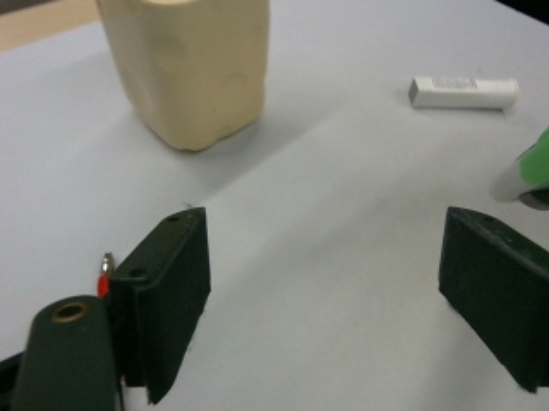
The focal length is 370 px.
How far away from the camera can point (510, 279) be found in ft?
0.229

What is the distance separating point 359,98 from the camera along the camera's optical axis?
0.324 metres

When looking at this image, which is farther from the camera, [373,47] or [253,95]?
[373,47]

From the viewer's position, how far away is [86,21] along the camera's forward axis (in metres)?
0.397

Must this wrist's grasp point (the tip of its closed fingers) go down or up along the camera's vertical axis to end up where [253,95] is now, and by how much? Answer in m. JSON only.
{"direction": "up", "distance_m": 0.085}

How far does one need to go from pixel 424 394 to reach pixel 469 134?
0.710 ft

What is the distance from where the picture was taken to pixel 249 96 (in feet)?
0.854

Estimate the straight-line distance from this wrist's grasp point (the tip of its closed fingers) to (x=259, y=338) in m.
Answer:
0.112

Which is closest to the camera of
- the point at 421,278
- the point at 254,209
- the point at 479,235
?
the point at 479,235

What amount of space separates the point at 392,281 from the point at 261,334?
0.085 m

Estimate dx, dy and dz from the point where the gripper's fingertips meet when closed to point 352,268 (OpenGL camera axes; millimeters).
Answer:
(33, -31, -116)

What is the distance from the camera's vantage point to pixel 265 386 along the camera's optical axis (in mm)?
187

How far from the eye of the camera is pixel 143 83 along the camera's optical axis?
23.2 cm

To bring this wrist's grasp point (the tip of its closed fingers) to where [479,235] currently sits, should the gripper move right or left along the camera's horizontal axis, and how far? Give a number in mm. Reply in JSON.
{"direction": "right", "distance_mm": 28}

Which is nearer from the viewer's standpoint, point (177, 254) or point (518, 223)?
point (177, 254)

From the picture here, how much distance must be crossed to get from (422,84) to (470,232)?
264 millimetres

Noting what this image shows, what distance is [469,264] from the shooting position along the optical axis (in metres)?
0.082

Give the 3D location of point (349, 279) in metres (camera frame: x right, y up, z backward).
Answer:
(0.045, -0.045, -0.224)

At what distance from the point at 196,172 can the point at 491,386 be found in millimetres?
222

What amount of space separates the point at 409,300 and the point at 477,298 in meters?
0.146

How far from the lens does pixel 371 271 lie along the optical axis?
22.7 cm

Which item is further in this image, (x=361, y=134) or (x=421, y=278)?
(x=361, y=134)

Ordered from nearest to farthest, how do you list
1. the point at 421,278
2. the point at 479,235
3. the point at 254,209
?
1. the point at 479,235
2. the point at 421,278
3. the point at 254,209

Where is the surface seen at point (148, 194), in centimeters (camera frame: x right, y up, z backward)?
(-8.3, 0.7, -25.1)

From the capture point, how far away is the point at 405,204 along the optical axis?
0.260m

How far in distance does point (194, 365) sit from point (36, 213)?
13.9 centimetres

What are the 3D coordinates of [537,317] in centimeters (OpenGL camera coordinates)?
(4.8, -2.0, -6.4)
